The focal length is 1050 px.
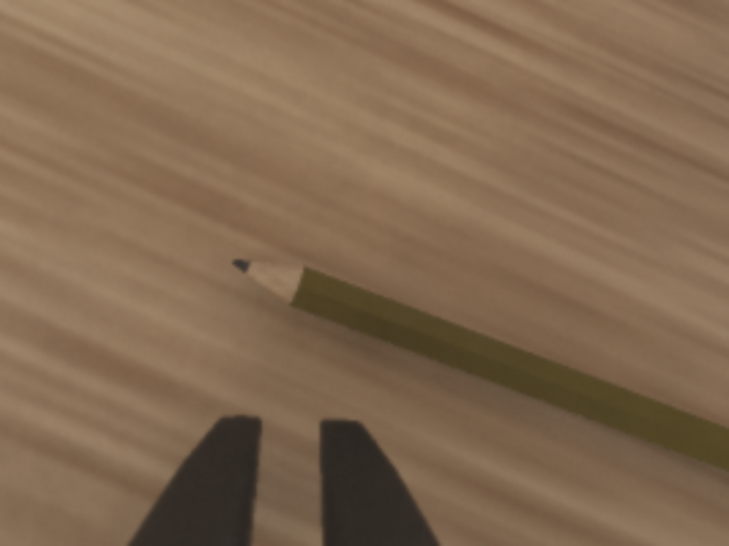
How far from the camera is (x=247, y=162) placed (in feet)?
0.585

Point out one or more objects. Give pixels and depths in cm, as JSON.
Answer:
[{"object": "pencil", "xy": [632, 413], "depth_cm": 17.0}]

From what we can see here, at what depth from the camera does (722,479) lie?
0.583 ft

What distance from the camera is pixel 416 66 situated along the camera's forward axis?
0.201 meters

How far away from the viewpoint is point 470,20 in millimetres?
212

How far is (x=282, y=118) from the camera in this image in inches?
7.29

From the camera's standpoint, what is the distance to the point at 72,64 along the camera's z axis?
177 millimetres

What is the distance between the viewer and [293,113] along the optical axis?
0.186 metres

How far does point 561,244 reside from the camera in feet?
0.627
